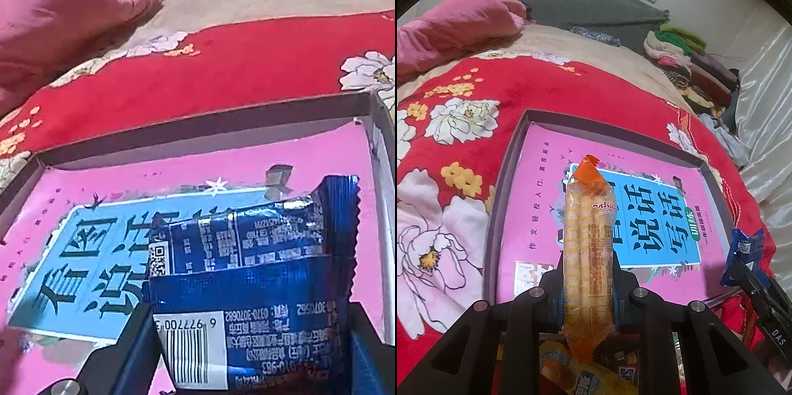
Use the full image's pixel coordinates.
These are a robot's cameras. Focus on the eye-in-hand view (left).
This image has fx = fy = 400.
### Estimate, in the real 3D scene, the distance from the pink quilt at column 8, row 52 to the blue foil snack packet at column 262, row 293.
about 78.8 cm

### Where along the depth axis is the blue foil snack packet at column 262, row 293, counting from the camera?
about 9.7 cm

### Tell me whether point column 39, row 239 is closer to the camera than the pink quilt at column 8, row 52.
yes

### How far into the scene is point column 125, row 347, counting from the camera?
about 9.2 cm

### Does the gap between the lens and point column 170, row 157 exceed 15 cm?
yes

